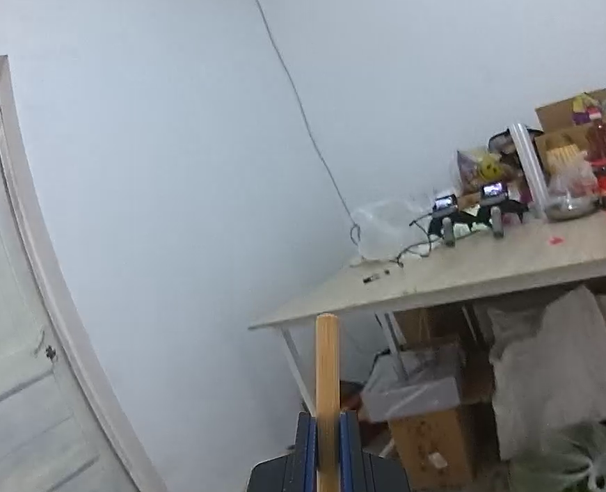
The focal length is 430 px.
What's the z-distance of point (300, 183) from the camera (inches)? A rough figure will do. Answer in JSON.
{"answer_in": 91}
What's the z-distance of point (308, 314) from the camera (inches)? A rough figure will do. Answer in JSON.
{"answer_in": 42}
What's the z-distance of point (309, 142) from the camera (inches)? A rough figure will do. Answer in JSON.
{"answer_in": 98}
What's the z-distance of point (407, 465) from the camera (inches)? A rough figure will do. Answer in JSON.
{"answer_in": 47}
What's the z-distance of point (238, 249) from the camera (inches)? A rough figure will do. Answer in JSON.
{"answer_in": 75}
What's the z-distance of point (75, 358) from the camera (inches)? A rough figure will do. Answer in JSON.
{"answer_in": 56}
